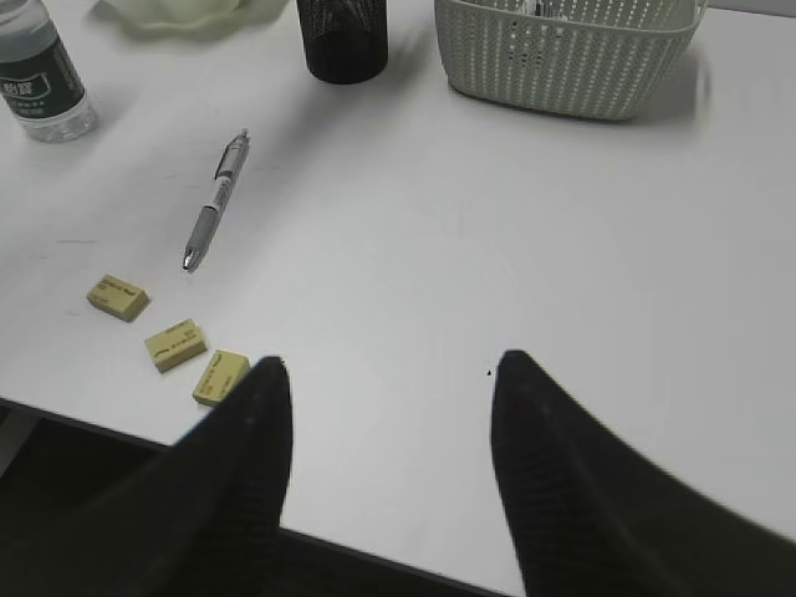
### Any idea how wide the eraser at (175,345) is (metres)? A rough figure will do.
0.02 metres

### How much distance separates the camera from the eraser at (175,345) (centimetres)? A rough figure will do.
37 centimetres

